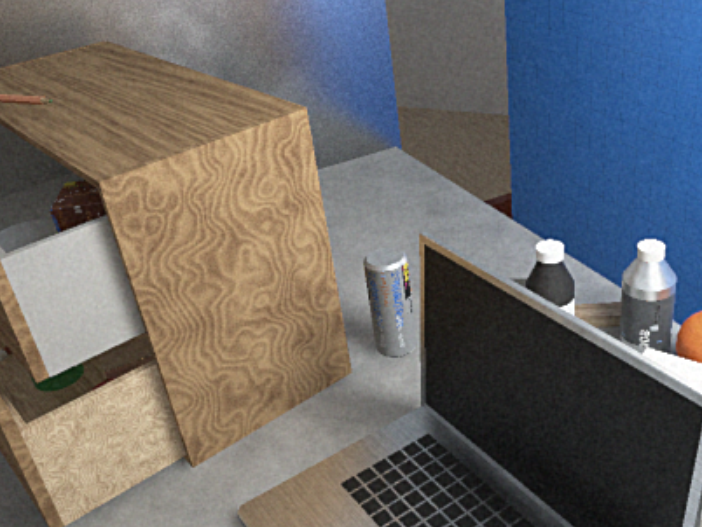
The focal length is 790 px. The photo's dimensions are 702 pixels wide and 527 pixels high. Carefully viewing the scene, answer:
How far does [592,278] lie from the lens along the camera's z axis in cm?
108.1

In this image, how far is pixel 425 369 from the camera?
853 millimetres

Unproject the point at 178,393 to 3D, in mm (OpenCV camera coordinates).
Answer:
(-176, 134, 826)

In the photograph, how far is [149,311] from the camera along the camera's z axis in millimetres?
774

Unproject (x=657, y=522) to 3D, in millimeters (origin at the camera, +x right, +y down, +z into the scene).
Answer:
(241, 204, 600)

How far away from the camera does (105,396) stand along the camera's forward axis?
79.2cm

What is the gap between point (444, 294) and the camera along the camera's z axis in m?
0.779

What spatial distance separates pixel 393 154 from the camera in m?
1.565

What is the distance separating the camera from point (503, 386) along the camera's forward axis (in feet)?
2.403

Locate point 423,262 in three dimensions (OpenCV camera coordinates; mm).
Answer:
(74, -1, 798)

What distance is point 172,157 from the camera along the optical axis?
0.736 metres

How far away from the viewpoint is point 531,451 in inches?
28.41
